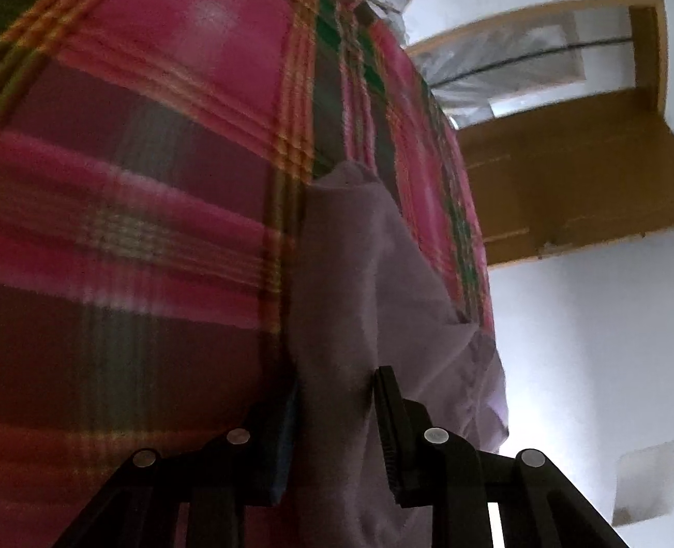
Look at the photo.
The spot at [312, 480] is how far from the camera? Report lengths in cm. Roughly 10.0 centimetres.
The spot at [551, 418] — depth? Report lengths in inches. 47.1 inches from the camera.
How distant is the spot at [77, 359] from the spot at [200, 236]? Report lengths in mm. About 60 millimetres apart.
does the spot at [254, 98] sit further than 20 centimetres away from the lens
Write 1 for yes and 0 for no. 0
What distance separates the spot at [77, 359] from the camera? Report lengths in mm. It's roughly 62 millimetres from the lens.
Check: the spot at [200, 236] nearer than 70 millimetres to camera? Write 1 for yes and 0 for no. 0
